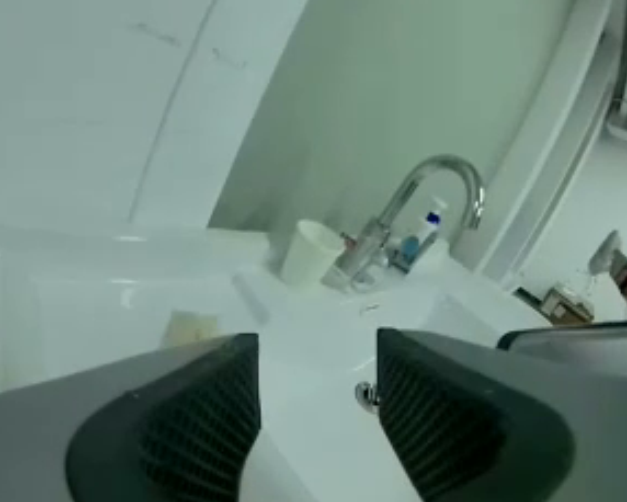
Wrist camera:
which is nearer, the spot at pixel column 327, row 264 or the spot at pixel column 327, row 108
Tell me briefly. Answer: The spot at pixel column 327, row 264 is closer to the camera.
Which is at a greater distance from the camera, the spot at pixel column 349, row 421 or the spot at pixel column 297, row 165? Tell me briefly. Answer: That would be the spot at pixel column 297, row 165.
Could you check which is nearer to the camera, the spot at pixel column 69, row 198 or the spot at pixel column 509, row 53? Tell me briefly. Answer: Should be the spot at pixel column 69, row 198.
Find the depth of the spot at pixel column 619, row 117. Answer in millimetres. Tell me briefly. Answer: About 3231 millimetres from the camera.
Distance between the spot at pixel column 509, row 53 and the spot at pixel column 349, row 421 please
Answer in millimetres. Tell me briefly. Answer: Just about 1258 millimetres.
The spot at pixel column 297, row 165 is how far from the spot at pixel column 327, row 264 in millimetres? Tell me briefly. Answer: About 263 millimetres.
